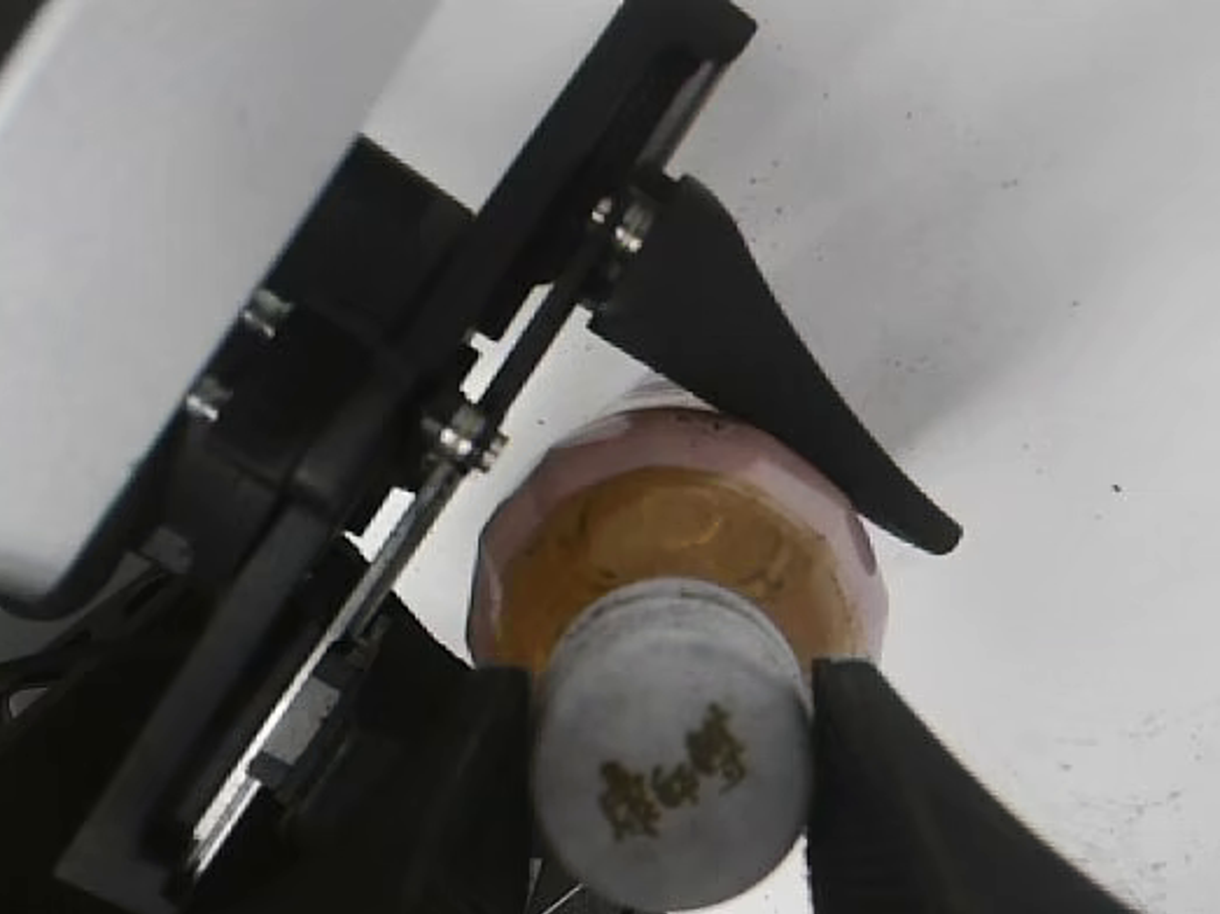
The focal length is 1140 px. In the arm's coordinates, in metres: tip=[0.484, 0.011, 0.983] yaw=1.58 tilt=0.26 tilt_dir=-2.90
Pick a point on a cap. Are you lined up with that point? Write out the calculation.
Cap: at (670, 770)
Where the gripper would land: (675, 757)
Gap right in the image ≈ 0.000 m
Gap up in the image ≈ 0.005 m
Image right, in the arm's axes = (cos(yaw), sin(yaw)) = (cos(1.58), sin(1.58)) = (-0.009, 1.000)
Image up, in the arm's axes = (-sin(yaw), cos(yaw)) = (-1.000, -0.009)
Move = gap right × image right + gap up × image up = 0.000 × (-0.009, 1.000) + 0.005 × (-1.000, -0.009) = (-0.005, 0.000) m
New position = tip + move = (0.484, 0.011) + (-0.005, 0.000) = (0.479, 0.011) m
Distance to move = √((-0.005)² + 0.000²) = 0.005 m
Lined up (within 0.02 m)? 0.005 < 0.02, so yes
